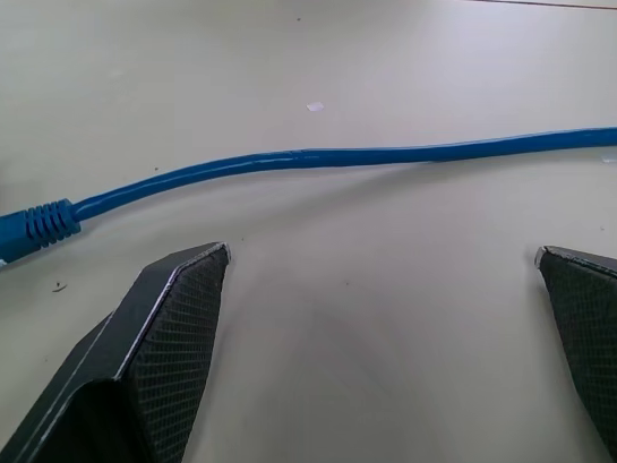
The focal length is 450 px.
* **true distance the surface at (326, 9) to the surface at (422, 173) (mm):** 122
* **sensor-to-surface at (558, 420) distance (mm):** 84
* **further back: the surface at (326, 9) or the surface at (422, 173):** surface at (326, 9)
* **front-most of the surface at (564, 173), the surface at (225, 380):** surface at (225, 380)
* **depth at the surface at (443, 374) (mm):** 91
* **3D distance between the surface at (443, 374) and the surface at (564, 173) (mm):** 66
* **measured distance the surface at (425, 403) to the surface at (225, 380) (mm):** 41
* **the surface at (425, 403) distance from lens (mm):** 87
